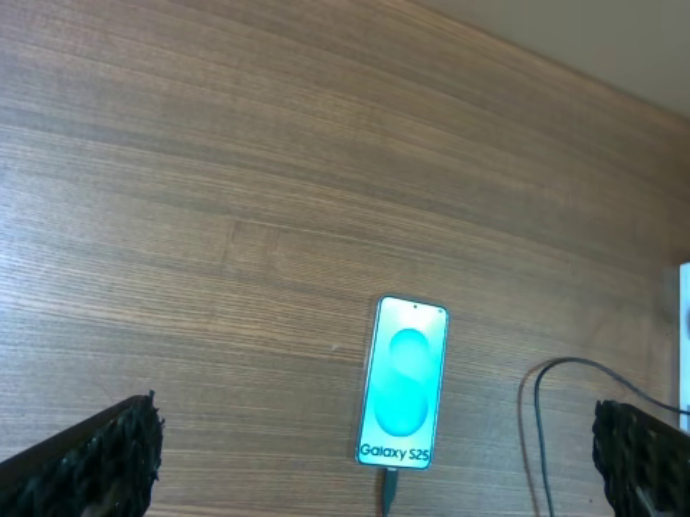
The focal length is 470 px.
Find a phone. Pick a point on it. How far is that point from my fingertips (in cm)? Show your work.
Where the fingertips would meet: pixel (381, 424), depth ≈ 9.5 cm
Phone: pixel (396, 438), depth ≈ 40.4 cm
Ahead = object depth − fingertip depth = 40.4 − 9.5 = 30.9 cm
Right of the fingertips ≈ 0.9 cm
Down from the fingertips ≈ 12.2 cm
Distance = √(ahead² + right² + down²) = √(30.9² + 0.9² + 12.2²) = 33.2 cm
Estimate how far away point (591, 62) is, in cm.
57.0
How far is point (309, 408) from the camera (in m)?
0.390
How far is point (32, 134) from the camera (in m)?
0.353
